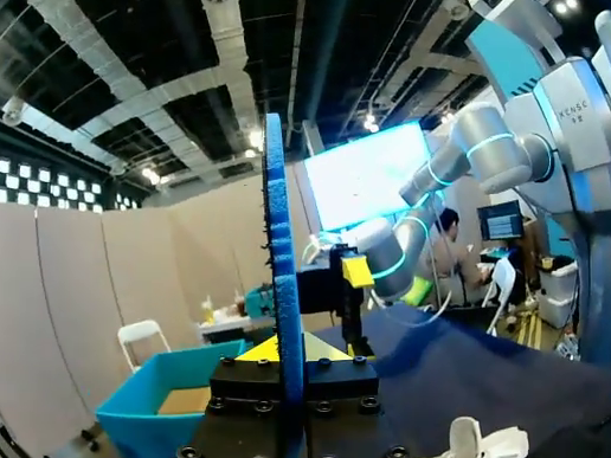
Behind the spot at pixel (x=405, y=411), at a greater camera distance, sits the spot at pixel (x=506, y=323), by 1.15 m.
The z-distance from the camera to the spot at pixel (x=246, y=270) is 2.38 m.
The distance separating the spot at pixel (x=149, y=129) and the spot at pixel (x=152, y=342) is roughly 4.69 m.
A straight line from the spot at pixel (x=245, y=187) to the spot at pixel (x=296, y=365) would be 2.49 m long.
